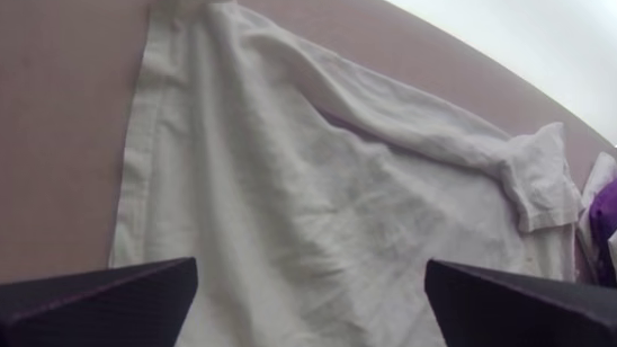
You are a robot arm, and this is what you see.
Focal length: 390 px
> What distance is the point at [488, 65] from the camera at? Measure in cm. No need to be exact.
48 cm
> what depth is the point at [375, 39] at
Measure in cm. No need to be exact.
39 cm
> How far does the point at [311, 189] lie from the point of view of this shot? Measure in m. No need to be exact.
0.32 m
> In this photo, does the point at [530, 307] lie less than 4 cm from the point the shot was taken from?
no
